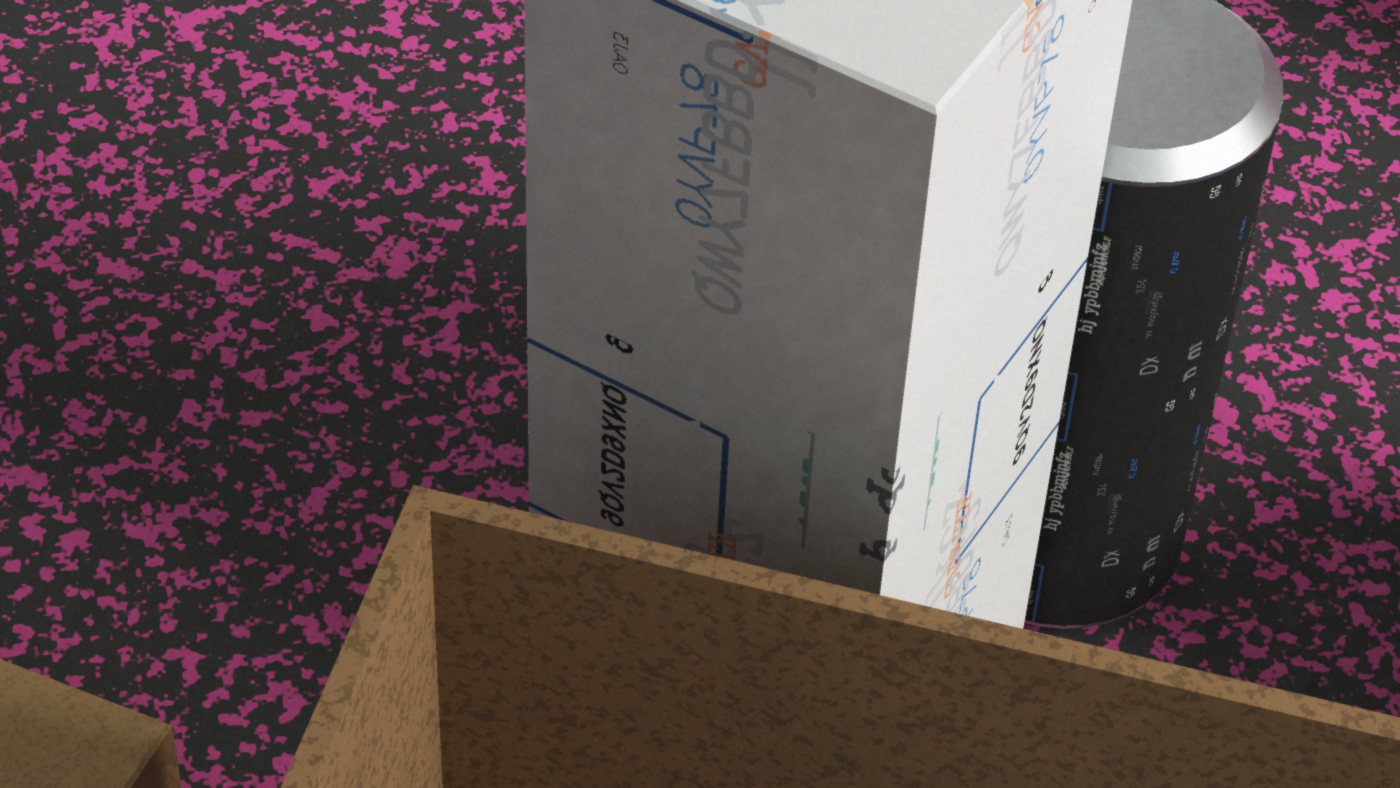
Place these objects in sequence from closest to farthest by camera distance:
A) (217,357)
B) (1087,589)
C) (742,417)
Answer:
(742,417) < (1087,589) < (217,357)

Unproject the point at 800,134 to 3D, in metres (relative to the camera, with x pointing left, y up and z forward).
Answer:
(-0.015, 0.038, 0.490)

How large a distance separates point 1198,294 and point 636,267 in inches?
4.68

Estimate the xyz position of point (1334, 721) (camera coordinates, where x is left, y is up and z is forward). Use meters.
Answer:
(-0.097, -0.050, 0.508)

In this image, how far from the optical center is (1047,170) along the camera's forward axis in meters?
0.534

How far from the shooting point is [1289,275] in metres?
0.738

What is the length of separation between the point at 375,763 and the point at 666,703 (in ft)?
0.167

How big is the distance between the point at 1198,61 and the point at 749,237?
0.373ft

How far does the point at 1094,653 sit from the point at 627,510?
0.328 ft

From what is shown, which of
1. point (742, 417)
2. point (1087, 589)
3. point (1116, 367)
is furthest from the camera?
point (1087, 589)

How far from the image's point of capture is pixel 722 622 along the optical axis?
0.531 m

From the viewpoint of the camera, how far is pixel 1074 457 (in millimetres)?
625

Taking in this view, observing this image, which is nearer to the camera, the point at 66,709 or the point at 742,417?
the point at 742,417

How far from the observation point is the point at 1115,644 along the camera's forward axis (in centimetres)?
66.8

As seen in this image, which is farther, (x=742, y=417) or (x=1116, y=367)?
(x=1116, y=367)

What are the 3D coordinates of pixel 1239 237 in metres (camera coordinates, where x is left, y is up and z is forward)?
(-0.097, 0.028, 0.594)

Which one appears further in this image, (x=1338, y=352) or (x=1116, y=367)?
(x=1338, y=352)

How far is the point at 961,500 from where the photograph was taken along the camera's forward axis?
57.5 cm

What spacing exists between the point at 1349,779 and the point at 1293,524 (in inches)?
7.00

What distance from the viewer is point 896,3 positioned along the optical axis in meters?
0.486

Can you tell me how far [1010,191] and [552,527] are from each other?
3.54 inches

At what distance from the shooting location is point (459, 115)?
0.763m

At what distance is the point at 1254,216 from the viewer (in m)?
0.597
